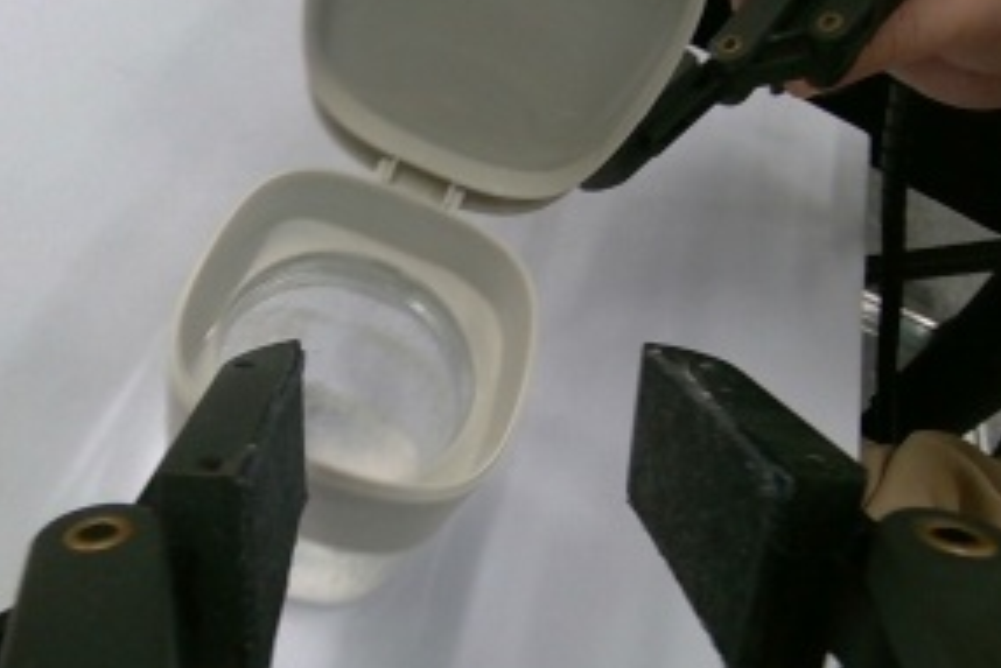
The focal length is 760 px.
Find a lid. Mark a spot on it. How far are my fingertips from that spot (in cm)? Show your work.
Where the fingertips would meet: pixel (464, 435), depth ≈ 11.2 cm
Lid: pixel (491, 71), depth ≈ 16.5 cm
Forward = object depth - fingertip depth = 16.5 - 11.2 = 5.3 cm
Right of the fingertips ≈ 1.1 cm
Down from the fingertips ≈ -7.6 cm
Total distance = sqrt(forward^2 + right^2 + down^2) = sqrt(5.3^2 + 1.1^2 + (-7.6)^2) = 9.3 cm
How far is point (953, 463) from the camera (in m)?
0.367
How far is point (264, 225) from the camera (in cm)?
17.5
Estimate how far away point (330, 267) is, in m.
0.193
